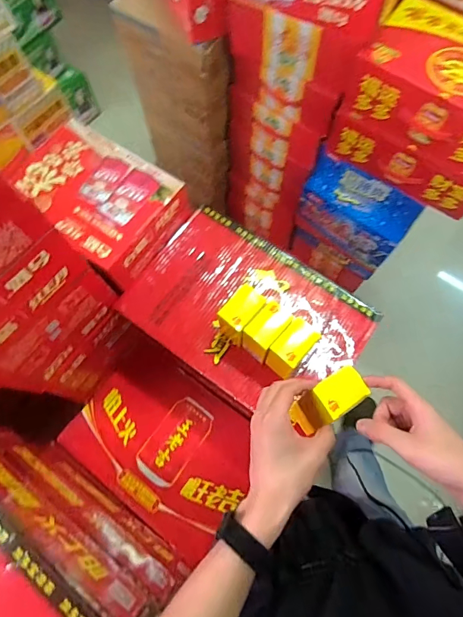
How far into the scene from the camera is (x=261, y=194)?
4.038 feet

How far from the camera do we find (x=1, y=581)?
48.1cm

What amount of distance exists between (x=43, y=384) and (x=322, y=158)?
2.543ft

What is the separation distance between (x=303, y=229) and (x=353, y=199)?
0.892 ft

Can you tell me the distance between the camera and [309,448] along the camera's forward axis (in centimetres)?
45.0

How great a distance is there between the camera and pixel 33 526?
533mm

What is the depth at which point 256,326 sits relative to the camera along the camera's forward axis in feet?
1.93

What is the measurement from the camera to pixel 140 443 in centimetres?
86.7

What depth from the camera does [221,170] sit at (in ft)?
3.89

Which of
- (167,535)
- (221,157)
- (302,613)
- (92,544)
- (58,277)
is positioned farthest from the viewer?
(221,157)

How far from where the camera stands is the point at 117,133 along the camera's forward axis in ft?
6.06

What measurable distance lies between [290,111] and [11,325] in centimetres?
72.2

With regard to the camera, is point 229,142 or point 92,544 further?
point 229,142

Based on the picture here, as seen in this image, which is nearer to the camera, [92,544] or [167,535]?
[92,544]

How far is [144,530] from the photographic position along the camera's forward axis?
0.79 meters

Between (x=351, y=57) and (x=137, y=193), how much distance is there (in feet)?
1.54

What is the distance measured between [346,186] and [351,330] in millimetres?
435

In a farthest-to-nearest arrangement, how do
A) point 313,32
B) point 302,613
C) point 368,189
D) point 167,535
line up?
1. point 368,189
2. point 167,535
3. point 313,32
4. point 302,613

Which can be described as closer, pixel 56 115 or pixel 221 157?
pixel 56 115

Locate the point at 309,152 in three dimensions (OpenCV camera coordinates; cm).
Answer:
(19.4, -38.9, 92.5)

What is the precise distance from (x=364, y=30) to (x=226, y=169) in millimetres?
623

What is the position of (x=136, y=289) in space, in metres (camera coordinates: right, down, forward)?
(-0.172, -0.038, 0.715)

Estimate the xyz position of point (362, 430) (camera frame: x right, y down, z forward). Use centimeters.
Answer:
(14.9, 13.5, 44.7)
